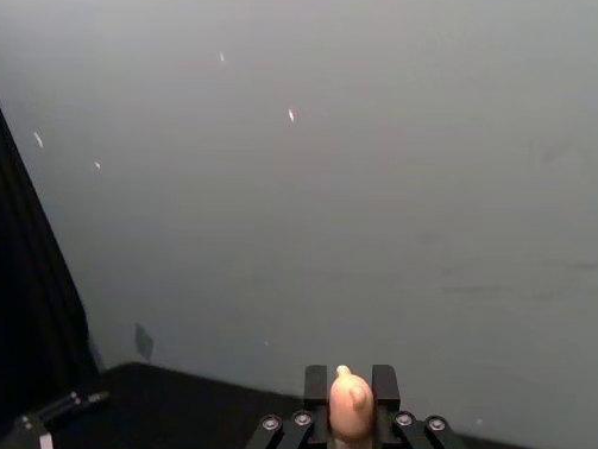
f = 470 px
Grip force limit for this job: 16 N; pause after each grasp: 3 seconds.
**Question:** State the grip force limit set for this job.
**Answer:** 16 N

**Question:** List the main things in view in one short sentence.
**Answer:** A black gripper with a rounded peach-coloured object between its jaws, a plain grey surface, dark areas at the left and bottom, and a dark device at the lower left are in view.

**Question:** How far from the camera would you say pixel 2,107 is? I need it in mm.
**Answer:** 949 millimeters.

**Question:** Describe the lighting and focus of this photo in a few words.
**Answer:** Dim and slightly soft

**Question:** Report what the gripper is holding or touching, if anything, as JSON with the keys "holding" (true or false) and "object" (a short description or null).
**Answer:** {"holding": true, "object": "rounded peach-coloured object with small bumps"}

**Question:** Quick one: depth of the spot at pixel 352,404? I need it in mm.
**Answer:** 143 millimeters.

